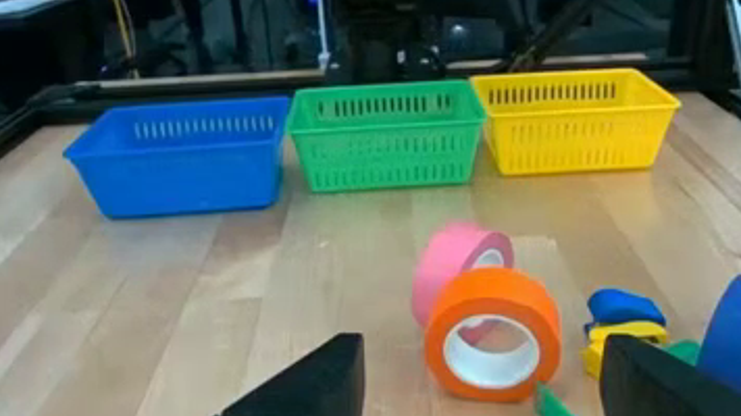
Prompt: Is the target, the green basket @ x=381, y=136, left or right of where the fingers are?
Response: left

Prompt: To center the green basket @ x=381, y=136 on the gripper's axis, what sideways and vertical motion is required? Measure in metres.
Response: 0.038 left / 0.038 down

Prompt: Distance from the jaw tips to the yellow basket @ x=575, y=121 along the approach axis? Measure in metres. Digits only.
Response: 0.423

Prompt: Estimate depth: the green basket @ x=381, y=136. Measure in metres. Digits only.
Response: 0.497

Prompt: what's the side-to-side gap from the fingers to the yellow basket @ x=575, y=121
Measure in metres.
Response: 0.109 right

